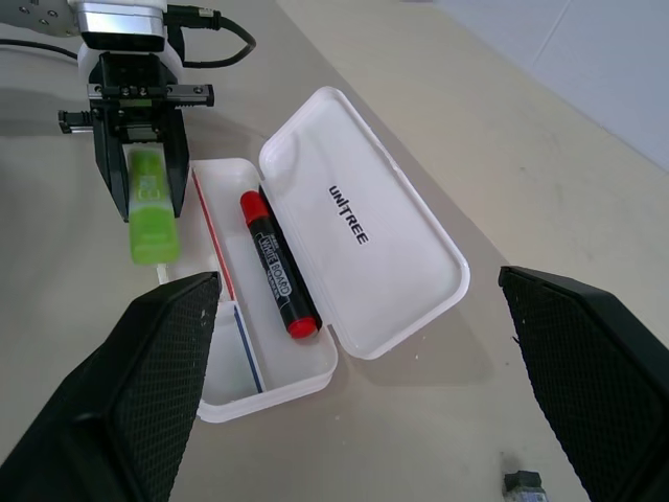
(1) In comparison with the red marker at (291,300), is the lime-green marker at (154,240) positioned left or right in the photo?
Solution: left
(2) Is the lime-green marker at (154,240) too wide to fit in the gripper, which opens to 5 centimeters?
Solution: no
